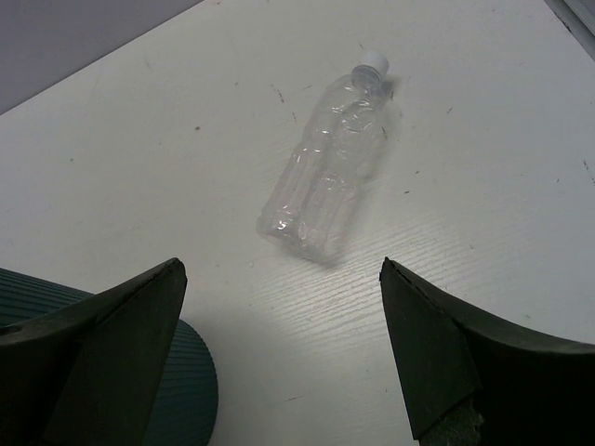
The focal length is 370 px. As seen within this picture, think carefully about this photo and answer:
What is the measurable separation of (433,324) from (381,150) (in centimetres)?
28.6

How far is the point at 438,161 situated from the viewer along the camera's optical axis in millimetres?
335

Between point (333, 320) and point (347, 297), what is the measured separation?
0.076 ft

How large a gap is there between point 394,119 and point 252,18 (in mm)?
259

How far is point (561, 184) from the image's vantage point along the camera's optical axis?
29.4 centimetres

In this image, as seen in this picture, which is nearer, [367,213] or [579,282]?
[579,282]

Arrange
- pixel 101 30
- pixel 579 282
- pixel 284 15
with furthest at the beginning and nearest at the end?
pixel 101 30
pixel 284 15
pixel 579 282

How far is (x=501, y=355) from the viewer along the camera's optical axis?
63 millimetres

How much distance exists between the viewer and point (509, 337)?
7.3cm

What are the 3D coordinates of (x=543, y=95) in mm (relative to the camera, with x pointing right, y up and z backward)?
(220, 119, -322)

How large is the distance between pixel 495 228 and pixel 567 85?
14.7 centimetres

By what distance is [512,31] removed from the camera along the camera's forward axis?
352 millimetres

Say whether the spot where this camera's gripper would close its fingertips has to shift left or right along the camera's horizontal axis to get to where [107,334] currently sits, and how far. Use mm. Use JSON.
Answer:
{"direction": "left", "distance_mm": 41}

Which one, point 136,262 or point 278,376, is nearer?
point 278,376

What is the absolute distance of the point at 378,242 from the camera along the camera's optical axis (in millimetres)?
330

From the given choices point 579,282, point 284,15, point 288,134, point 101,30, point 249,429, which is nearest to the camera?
point 579,282

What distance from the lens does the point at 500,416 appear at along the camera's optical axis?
0.214ft

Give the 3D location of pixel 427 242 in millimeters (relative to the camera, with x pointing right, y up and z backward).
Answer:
(112, -12, -316)

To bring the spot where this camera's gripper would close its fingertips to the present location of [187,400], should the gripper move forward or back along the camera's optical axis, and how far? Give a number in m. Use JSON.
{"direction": "forward", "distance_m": 0.138}

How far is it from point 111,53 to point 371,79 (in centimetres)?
43.5

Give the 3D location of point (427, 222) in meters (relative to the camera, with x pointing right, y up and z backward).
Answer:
(0.114, 0.005, -0.321)

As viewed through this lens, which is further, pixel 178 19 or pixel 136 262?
pixel 178 19

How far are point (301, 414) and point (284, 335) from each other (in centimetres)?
6.7

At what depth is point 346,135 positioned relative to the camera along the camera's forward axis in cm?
37.6

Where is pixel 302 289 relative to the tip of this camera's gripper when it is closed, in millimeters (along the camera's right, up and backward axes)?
(11, -40, -191)

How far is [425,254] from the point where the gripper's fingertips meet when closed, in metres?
0.201

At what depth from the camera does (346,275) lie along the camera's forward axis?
1.083 ft
